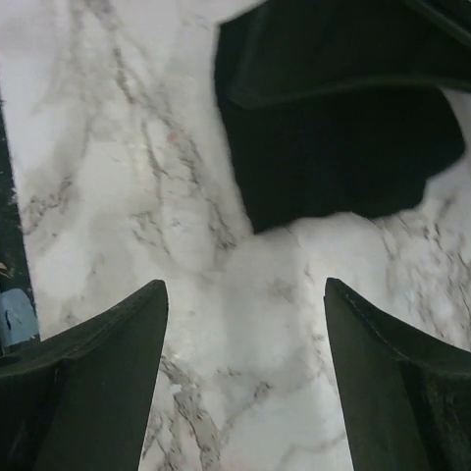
Q: Is the spot located at (x=337, y=147) less than 23 centimeters from where the fingers end? Return a boolean.
A: true
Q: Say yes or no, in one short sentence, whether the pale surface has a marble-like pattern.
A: Yes, the pale surface has a veined, marble-like pattern.
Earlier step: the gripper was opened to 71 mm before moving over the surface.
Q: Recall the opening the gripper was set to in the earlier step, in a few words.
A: 71 mm
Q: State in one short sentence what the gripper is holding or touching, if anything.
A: The gripper isn't holding anything between its fingers.
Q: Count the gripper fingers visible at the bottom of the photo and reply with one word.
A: Two
